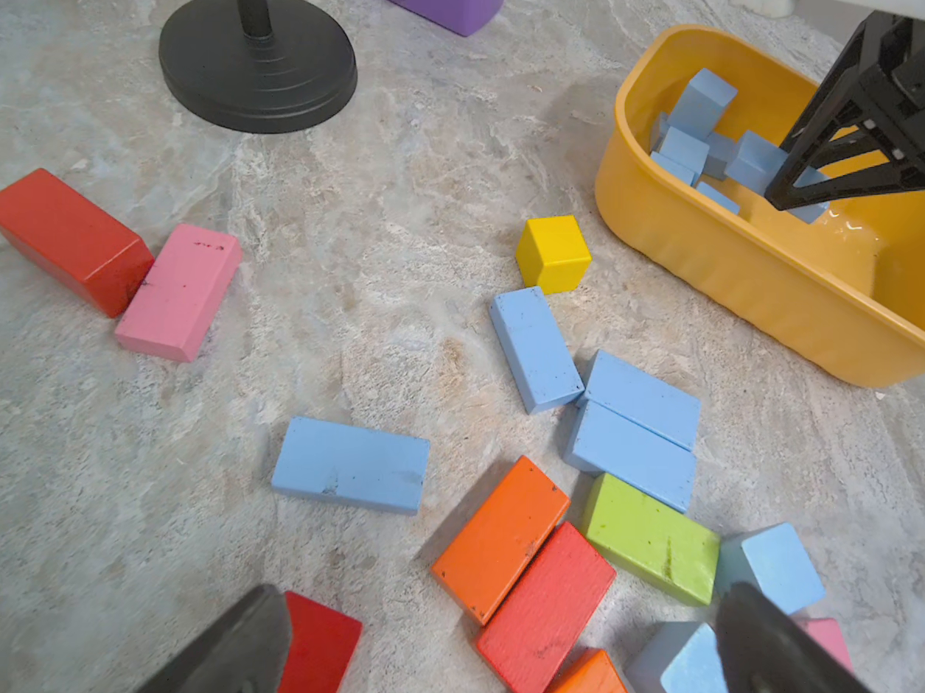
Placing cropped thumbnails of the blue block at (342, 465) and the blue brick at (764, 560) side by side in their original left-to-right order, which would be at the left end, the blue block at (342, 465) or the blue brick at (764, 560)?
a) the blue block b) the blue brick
a
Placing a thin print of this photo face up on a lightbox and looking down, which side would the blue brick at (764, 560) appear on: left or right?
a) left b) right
b
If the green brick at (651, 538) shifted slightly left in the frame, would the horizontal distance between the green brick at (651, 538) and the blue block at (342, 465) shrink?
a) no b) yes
b
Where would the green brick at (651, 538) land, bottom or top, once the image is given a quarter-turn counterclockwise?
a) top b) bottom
a
